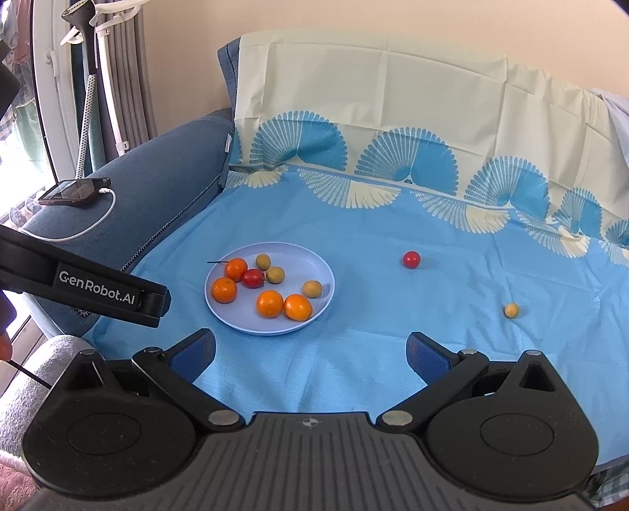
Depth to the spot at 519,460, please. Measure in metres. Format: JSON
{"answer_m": 0.04}

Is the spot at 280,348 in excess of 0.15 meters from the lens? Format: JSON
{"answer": true}

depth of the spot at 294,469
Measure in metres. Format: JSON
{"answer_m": 0.04}

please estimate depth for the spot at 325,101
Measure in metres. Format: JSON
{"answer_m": 0.66}

